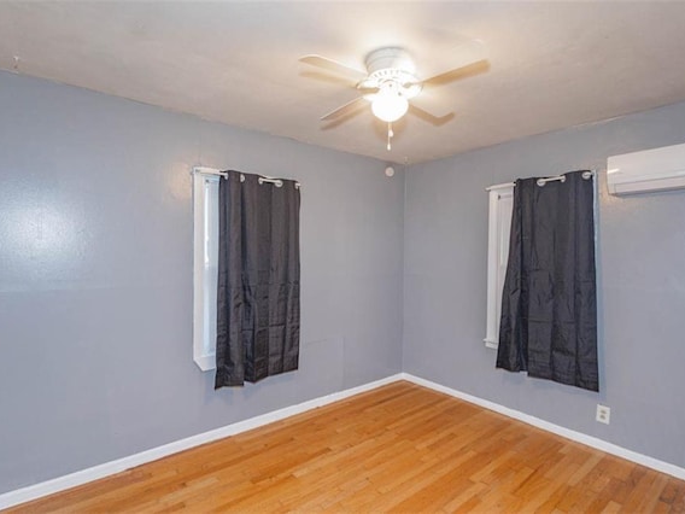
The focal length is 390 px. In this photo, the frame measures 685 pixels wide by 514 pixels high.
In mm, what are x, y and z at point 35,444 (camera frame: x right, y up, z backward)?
(-1759, -1077, -2281)

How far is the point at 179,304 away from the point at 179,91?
4.64 ft

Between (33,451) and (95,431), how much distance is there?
0.30 m

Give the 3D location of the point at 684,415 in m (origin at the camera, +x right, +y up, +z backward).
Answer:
(2.19, -1.02, -2.40)

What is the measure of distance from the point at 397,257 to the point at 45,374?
10.2ft

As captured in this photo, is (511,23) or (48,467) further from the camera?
(48,467)

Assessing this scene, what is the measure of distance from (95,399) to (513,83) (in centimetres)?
316

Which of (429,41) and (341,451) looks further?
(341,451)

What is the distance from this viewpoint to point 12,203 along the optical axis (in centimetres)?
221

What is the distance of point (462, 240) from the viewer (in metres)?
3.74

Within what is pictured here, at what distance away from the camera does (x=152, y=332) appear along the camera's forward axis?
267cm

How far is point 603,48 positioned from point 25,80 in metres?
3.05

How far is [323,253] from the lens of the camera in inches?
142

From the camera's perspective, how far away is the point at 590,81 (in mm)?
2133

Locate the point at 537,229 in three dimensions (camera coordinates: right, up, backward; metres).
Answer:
(1.56, 0.22, -3.02)

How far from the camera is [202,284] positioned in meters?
2.85

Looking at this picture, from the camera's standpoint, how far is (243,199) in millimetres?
2944

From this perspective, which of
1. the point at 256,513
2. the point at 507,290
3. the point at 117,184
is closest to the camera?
the point at 256,513

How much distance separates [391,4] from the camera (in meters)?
1.50

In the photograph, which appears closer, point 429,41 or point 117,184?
point 429,41

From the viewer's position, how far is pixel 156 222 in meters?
2.67

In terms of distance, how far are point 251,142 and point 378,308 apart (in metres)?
2.06

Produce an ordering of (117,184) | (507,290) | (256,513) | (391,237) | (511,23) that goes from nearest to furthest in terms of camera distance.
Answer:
(511,23)
(256,513)
(117,184)
(507,290)
(391,237)
